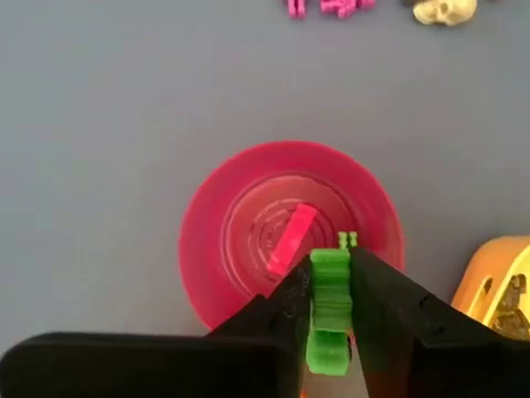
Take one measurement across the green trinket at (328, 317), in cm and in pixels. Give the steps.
Actual size ≈ 3.7 cm
Edges: (326, 375), (332, 249)
Size in pixels = √((332 − 326)² + (375 − 249)²) = 126 px
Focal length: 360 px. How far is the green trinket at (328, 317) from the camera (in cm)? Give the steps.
Distance = focal length × actual size ÷ size in pixels = 360 × 3.7 ÷ 126 = 10.6 cm
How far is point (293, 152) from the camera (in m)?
0.197
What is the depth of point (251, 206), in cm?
22.5
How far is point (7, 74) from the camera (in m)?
0.234
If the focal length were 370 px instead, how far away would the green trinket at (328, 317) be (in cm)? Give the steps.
Distance = focal length × actual size ÷ size in pixels = 370 × 3.7 ÷ 126 = 10.9 cm
